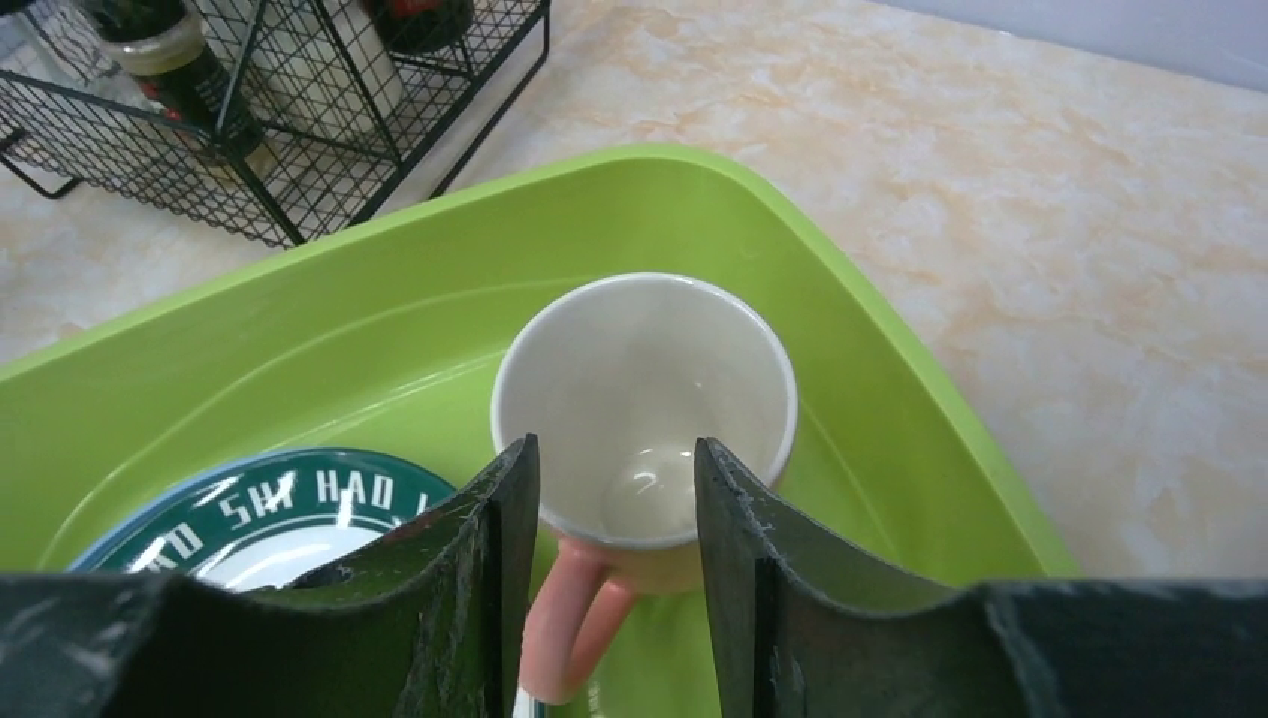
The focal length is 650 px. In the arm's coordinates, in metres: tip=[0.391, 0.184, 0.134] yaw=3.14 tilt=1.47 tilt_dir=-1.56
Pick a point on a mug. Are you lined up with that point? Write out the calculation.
Mug: at (645, 367)
Where the gripper would land if lowered vertically: (652, 590)
Error right in the picture: about 0.004 m
Error up in the picture: about 0.049 m
Picture right, in the arm's axes = (cos(yaw), sin(yaw)) = (cos(3.14), sin(3.14)) = (-1.000, 0.002)
Picture up, in the arm's axes = (-sin(yaw), cos(yaw)) = (-0.002, -1.000)
Move = error right * picture right + error up * picture up = 0.004 * (-1.000, 0.002) + 0.049 * (-0.002, -1.000) = (-0.004, -0.049) m
Target = tip + move = (0.391, 0.184) + (-0.004, -0.049) = (0.387, 0.135) m
Distance to move = sqrt((-0.004)^2 + (-0.049)^2) = 0.049 m
Lined up (within 0.02 m)? 0.049 >= 0.02, so no
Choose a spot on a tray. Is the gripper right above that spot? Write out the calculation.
Tray: at (337, 347)
Where the gripper would land if lowered vertically: (652, 590)
Error right in the picture: about -0.132 m
Error up in the picture: about 0.095 m
Picture right, in the arm's axes = (cos(yaw), sin(yaw)) = (cos(3.14), sin(3.14)) = (-1.000, 0.002)
Picture up, in the arm's axes = (-sin(yaw), cos(yaw)) = (-0.002, -1.000)
Move = error right * picture right + error up * picture up = -0.132 * (-1.000, 0.002) + 0.095 * (-0.002, -1.000) = (0.132, -0.095) m
Target = tip + move = (0.391, 0.184) + (0.132, -0.095) = (0.523, 0.089) m
Distance to move = sqrt(0.132^2 + (-0.095)^2) = 0.163 m
Lined up (within 0.02 m)? 0.163 >= 0.02, so no
